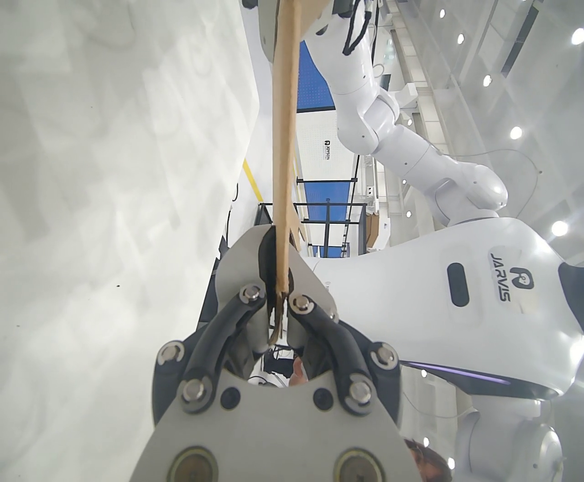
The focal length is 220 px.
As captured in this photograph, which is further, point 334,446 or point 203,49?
point 203,49

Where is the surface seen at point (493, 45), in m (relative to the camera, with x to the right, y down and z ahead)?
(3.552, -3.300, 3.104)

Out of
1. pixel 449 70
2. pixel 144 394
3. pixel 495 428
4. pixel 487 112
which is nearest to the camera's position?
pixel 144 394

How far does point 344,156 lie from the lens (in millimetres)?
3482

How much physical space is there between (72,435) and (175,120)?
13.18 inches

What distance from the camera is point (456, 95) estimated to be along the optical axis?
4120 millimetres

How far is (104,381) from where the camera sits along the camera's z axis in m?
0.19

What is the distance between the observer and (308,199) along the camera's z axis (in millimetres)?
3924

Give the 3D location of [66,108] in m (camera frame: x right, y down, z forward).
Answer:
(-0.158, -0.102, 0.148)

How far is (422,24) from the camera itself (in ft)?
15.04

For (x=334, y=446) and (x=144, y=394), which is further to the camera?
(x=144, y=394)

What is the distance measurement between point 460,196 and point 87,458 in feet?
2.25

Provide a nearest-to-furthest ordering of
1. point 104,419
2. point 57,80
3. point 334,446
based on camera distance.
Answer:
point 334,446 → point 57,80 → point 104,419

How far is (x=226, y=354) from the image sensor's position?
0.232 ft

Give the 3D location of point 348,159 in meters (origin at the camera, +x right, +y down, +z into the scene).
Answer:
(1.131, -1.388, 3.515)

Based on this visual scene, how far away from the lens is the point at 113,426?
0.629ft

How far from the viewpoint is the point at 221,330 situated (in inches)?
2.93

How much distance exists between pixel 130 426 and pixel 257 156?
7.610 feet

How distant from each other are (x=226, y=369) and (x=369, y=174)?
573.5cm

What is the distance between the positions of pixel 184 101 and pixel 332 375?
348mm

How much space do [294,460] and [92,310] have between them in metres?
0.21

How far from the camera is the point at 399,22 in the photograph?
4802mm

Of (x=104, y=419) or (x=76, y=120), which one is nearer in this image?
(x=76, y=120)
